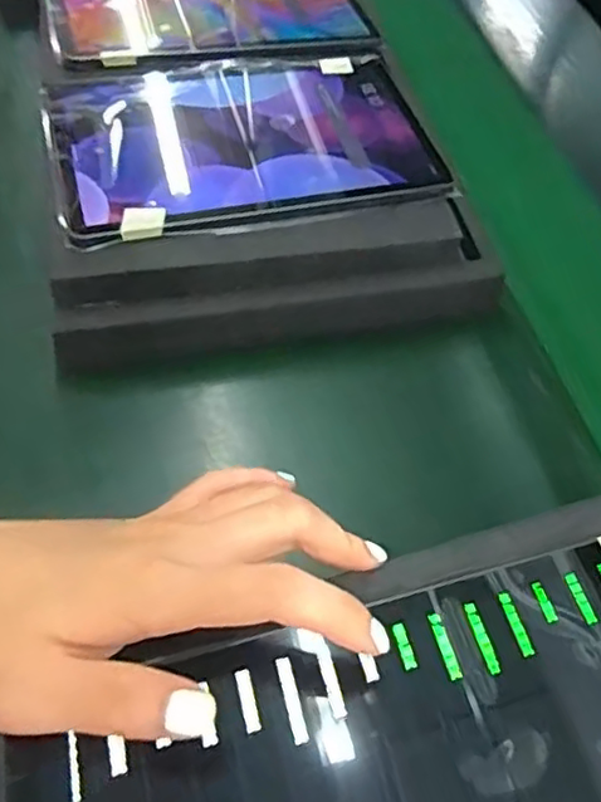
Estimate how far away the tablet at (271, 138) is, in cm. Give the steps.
Endpoints: (56, 168), (412, 112)
Actual size ≈ 25.4 cm
Apparent size = √((412 − 56)² + (168 − 112)²) = 360 px
Focal length ≈ 730 px
Depth = focal length × actual size ÷ apparent size = 730 × 25.4 ÷ 360 = 51.5 cm
